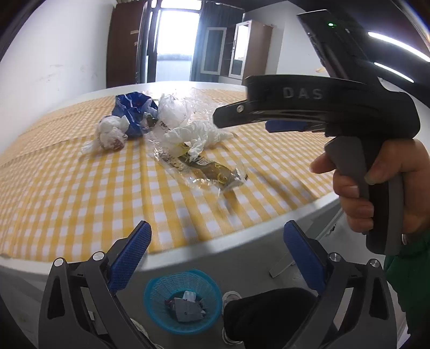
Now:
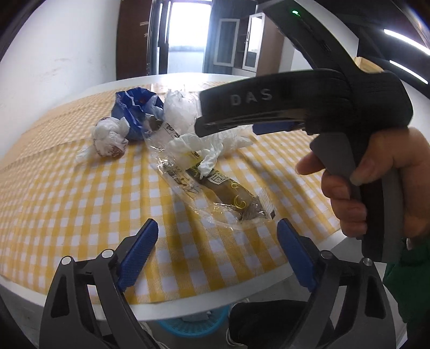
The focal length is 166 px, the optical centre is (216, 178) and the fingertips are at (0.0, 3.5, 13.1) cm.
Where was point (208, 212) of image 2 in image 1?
[197, 184]
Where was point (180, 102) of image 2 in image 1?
[172, 104]
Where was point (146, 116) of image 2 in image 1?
[145, 114]
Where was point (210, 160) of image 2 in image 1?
[197, 147]
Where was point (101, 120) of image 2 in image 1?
[105, 117]
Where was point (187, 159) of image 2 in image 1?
[178, 149]
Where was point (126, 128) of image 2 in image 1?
[126, 125]
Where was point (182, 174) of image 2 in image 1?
[175, 160]
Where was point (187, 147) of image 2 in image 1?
[179, 138]
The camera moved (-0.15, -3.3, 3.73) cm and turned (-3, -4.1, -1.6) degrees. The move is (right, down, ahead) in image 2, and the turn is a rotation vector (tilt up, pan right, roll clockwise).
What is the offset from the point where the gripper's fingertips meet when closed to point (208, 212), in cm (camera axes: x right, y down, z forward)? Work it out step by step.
Same point in image 1: (197, 184)
Lens distortion: small
Without the rotation = (197, 184) rotated by (3, 4.1, 1.6) degrees = (209, 175)
Disparity in y = 175 − 212 = -37 px
Pixels from centre = 175 − 178 = -3 px
Depth = (focal length × move down − pixels from centre × move ahead) ÷ disparity = (166 × (-3.3) − (-3) × 3.73) ÷ (-37) = (-547.8 − (-11.19)) ÷ (-37) = -536.61 ÷ (-37) = 14.5 cm
Right of the camera = (x − centre x) × depth ÷ focal length = (208 − 216) × 14.5 ÷ 166 = -0.7 cm
Down from the camera = (y − centre y) × depth ÷ focal length = (212 − 178) × 14.5 ÷ 166 = 3.0 cm
From the fingertips = (right, down, depth) − fingertips = (-0.7, 3.0, 14.5) − (0.0, 3.5, 13.1) = (-0.7, -0.5, 1.4) cm
Would the fingertips close on that exact spot? no
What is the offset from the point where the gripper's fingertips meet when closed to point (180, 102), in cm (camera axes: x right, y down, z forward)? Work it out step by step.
Same point in image 1: (172, 104)
Lens distortion: too large to triangulate
Depth ≈ 20.4 cm
Right of the camera ≈ -4.9 cm
Down from the camera ≈ -10.2 cm
From the fingertips = (right, down, depth) − fingertips = (-4.9, -10.2, 20.4) − (0.0, 3.5, 13.1) = (-4.9, -13.7, 7.3) cm
Would the fingertips close on that exact spot? no
